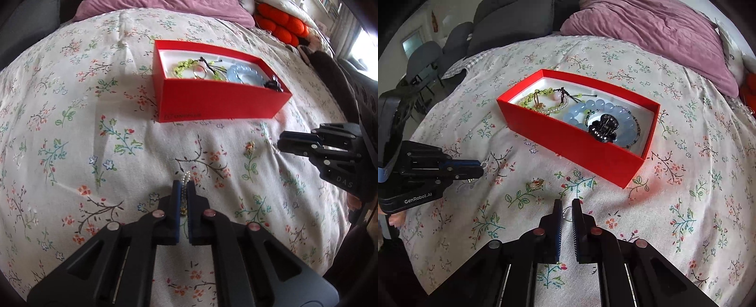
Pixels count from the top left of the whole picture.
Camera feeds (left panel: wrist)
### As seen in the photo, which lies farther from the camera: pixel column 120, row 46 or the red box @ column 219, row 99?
Pixel column 120, row 46

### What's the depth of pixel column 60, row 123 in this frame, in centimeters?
About 12.0 cm

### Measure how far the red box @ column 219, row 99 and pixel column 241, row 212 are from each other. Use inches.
About 4.4 in

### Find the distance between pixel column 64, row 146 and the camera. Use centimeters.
About 11.1 cm

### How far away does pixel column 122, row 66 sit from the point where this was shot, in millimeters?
About 178 mm

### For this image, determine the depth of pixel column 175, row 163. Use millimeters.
About 132 mm

